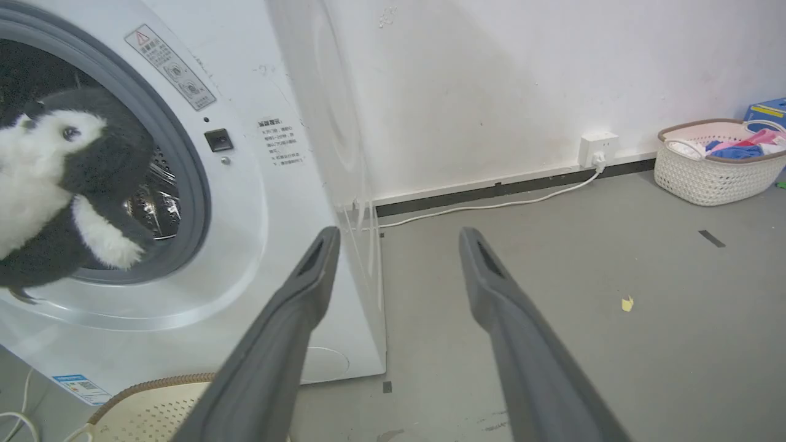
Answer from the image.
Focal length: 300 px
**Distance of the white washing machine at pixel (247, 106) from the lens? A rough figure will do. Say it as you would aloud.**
Twenty-seven centimetres.

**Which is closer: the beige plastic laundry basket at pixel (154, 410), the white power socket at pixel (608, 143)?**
The beige plastic laundry basket.

